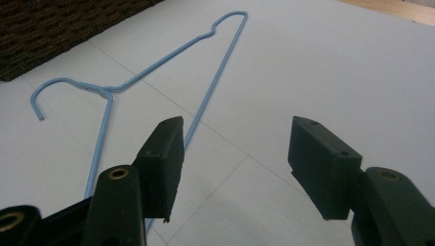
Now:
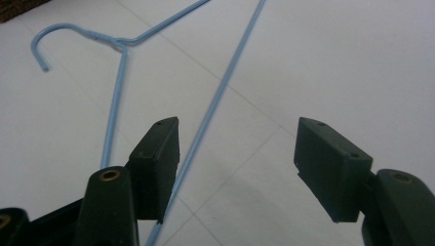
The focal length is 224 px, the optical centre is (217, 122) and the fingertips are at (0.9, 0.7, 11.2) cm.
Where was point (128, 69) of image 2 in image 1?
[113, 113]
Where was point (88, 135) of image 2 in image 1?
[74, 175]
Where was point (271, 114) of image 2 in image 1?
[239, 144]
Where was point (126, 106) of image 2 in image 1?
[110, 146]
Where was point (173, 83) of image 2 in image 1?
[152, 122]
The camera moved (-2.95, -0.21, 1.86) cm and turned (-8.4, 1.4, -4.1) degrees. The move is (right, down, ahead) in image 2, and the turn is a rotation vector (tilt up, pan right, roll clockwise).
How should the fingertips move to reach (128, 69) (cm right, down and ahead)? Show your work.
Same point in image 1: (113, 113)
Lens distortion: small
With the camera's turn undone = (113, 113) rotated by (8.4, -1.4, 4.1) degrees = (106, 71)
Shift in x = 106 - 128 = -22 px
Pixels from centre = 106 - 217 = -111 px
Depth = (focal length * move right - pixels from centre * move ahead) / shift = (224 * (-2.95) - (-111) * 1.86) / (-22) = (-660.8 - (-206.46)) / (-22) = -454.34 / (-22) = 20.7 cm
Right of the camera = (x - centre x) * depth / focal length = (128 - 217) * 20.7 / 224 = -8.2 cm
Down from the camera = (y - centre y) * depth / focal length = (69 - 122) * 20.7 / 224 = -4.9 cm
From the fingertips = (right, down, depth) - fingertips = (-8.2, -4.9, 20.7) - (0.9, 0.7, 11.2) = (-9.1, -5.6, 9.5) cm
Would the fingertips close on that exact spot? no
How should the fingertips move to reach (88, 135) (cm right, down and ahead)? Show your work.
Same point in image 1: (74, 175)
Lens distortion: small
With the camera's turn undone = (74, 175) rotated by (8.4, -1.4, 4.1) degrees = (67, 131)
Shift in x = 67 - 88 = -21 px
Pixels from centre = 67 - 217 = -150 px
Depth = (focal length * move right - pixels from centre * move ahead) / shift = (224 * (-2.95) - (-150) * 1.86) / (-21) = (-660.8 - (-279)) / (-21) = -381.8 / (-21) = 18.2 cm
Right of the camera = (x - centre x) * depth / focal length = (88 - 217) * 18.2 / 224 = -10.5 cm
Down from the camera = (y - centre y) * depth / focal length = (135 - 122) * 18.2 / 224 = 1.1 cm
From the fingertips = (right, down, depth) - fingertips = (-10.5, 1.1, 18.2) - (0.9, 0.7, 11.2) = (-11.4, 0.4, 7.0) cm
Would the fingertips close on that exact spot? no
